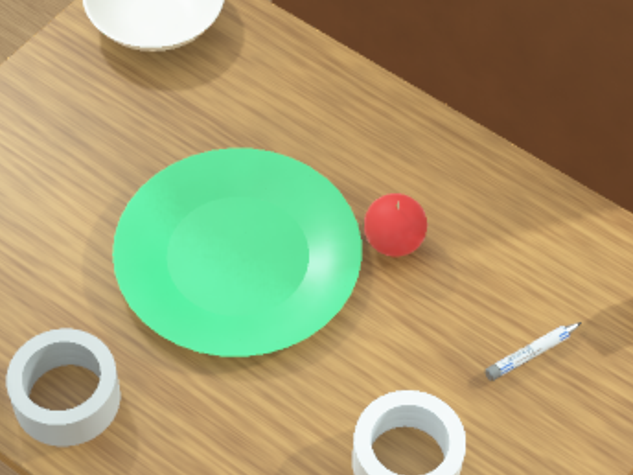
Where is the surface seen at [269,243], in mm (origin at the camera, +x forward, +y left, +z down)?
(1558, 50, 7)

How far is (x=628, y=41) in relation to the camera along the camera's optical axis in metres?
1.794

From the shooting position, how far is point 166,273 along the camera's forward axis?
1533 mm

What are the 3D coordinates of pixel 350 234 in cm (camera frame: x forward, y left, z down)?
(155.2, -3.6, -0.3)

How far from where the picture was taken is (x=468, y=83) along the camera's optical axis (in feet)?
6.747

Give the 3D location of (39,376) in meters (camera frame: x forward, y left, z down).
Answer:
(1.467, 0.278, 0.140)

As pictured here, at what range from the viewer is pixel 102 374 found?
4.650 ft

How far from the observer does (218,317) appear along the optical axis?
1.505m

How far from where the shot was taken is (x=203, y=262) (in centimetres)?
154.3

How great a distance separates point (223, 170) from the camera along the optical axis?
1.599 m

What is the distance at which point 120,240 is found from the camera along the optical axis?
1.540 m

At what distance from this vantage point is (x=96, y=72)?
168.7cm
